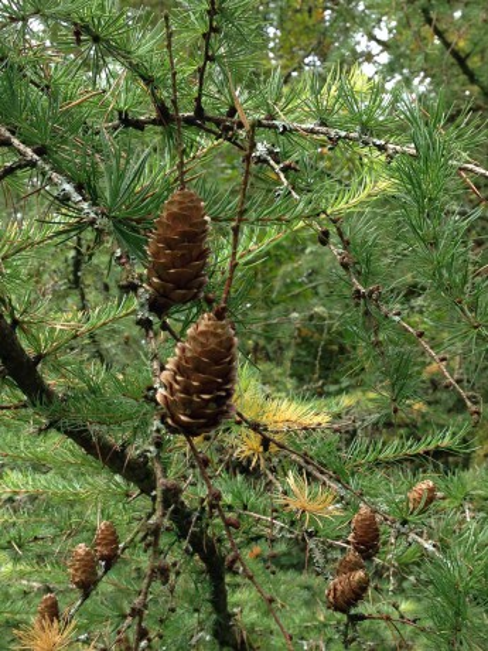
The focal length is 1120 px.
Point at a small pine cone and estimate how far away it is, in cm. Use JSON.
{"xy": [201, 378], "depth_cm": 32.3}
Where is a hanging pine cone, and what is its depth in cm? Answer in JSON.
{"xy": [178, 252], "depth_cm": 34.8}
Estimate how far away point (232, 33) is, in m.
0.495
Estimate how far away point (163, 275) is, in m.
0.348
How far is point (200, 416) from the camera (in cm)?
32.1
